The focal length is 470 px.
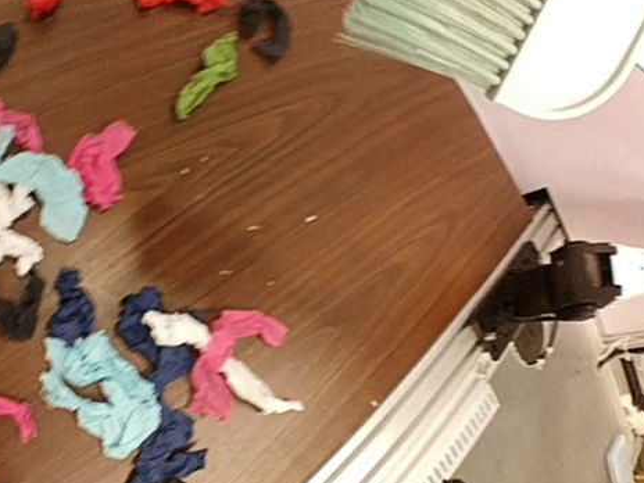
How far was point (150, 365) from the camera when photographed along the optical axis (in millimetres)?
319

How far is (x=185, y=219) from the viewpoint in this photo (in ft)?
1.200

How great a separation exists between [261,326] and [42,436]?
192 mm

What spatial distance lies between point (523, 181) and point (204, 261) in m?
0.565

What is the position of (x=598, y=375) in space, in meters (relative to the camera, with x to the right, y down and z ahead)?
(0.481, 0.226, 0.691)

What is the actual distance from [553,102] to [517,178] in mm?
607

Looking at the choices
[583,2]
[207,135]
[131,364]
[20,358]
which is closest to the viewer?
[583,2]

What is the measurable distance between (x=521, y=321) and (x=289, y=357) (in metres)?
0.313

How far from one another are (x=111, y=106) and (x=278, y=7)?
0.222 meters

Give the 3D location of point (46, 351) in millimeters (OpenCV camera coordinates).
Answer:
(-191, 75, 279)

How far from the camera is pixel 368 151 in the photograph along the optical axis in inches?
19.68

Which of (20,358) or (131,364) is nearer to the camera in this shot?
(20,358)

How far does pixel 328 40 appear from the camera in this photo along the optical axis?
51.4 centimetres

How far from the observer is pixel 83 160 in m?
0.319

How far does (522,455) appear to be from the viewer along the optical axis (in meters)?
0.525

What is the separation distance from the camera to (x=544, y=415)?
1.872 feet

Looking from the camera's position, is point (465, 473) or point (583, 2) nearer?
point (583, 2)

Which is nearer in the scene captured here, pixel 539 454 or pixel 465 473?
pixel 465 473

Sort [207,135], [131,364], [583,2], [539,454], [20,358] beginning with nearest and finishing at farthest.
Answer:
[583,2] < [20,358] < [131,364] < [207,135] < [539,454]

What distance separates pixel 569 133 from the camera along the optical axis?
62.6 centimetres

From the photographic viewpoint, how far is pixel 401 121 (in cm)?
54.6

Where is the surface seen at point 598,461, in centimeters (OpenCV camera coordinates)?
(47.8, 36.9, 64.3)

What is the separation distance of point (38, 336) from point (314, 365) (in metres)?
0.229
